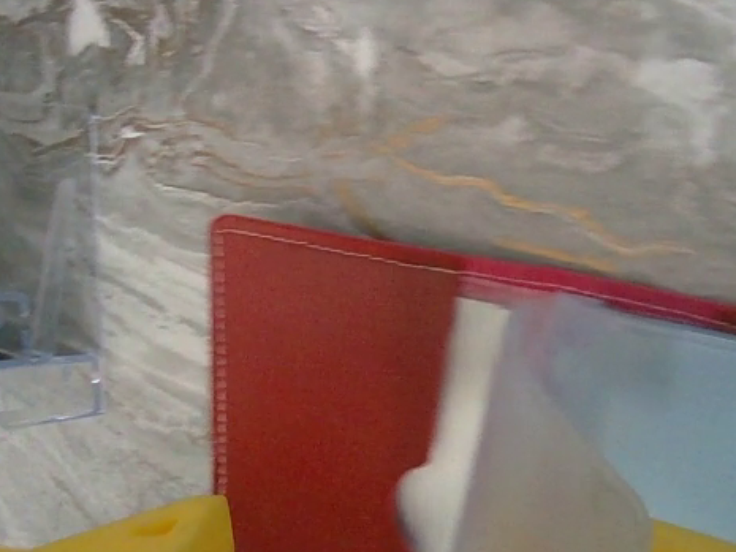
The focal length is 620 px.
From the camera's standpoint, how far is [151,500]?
0.656 ft

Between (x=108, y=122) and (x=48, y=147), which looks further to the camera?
(x=48, y=147)

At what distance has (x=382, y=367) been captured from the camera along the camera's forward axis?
0.117 m

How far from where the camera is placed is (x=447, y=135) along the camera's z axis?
120mm

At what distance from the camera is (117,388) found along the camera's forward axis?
202 mm

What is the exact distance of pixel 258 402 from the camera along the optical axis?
138 millimetres

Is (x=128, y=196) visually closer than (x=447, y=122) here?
No

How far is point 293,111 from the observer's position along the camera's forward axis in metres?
0.142

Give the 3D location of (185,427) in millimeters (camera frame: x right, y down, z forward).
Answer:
(-54, 45, 183)

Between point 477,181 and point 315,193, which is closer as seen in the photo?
point 477,181

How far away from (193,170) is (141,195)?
25 millimetres

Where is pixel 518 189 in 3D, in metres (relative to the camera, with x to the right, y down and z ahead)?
(0.027, -0.016, 0.113)

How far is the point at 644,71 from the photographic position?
0.098 meters

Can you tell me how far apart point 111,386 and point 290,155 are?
111mm

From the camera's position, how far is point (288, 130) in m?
0.143

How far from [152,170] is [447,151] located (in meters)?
0.094

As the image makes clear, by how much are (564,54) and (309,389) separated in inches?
3.13

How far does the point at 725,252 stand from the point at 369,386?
0.065 metres

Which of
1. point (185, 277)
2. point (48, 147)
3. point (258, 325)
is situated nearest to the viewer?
point (258, 325)

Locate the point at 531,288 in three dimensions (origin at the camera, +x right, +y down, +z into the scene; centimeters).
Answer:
(2.9, 0.2, 10.9)

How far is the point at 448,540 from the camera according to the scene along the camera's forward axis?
11.4 cm

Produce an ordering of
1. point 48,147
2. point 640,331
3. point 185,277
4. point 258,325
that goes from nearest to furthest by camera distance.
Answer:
point 640,331 → point 258,325 → point 185,277 → point 48,147

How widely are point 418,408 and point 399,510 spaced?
0.072 ft
